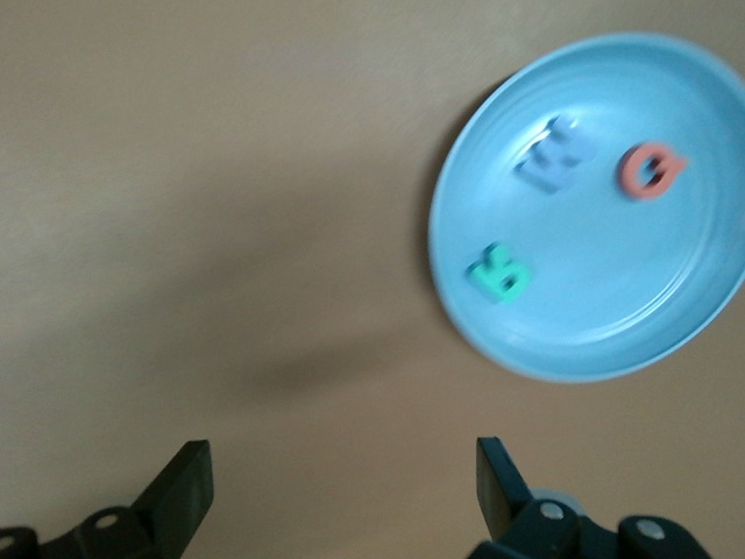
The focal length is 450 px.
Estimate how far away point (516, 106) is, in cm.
24.7
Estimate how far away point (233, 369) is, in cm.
29.7
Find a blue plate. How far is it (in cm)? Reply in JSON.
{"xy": [699, 315], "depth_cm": 28.0}
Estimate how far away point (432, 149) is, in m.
0.26
